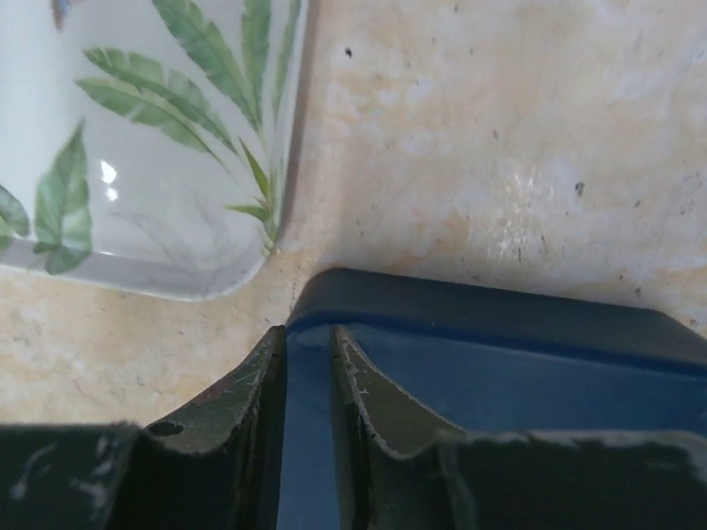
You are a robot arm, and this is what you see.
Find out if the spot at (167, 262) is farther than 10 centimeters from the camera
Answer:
yep
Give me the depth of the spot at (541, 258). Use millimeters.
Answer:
approximately 226 millimeters
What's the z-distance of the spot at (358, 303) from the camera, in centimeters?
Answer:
approximately 18.5 centimeters
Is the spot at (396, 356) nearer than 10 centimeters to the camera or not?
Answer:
nope
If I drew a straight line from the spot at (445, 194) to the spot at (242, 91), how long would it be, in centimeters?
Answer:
approximately 10.2 centimeters
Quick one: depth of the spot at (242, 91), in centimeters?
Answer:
approximately 20.9 centimeters
